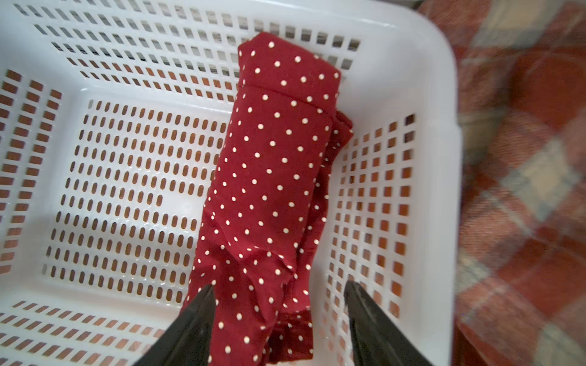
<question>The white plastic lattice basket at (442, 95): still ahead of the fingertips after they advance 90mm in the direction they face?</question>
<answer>no</answer>
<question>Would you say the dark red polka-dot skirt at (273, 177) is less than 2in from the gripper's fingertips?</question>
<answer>no</answer>
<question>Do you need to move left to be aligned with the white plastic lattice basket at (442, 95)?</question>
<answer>no</answer>
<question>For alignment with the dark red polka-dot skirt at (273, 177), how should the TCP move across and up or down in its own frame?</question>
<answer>11mm to the left, 24mm up</answer>
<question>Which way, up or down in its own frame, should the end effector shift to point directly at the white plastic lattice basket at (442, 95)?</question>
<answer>up</answer>
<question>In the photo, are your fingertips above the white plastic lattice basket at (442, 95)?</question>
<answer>no</answer>
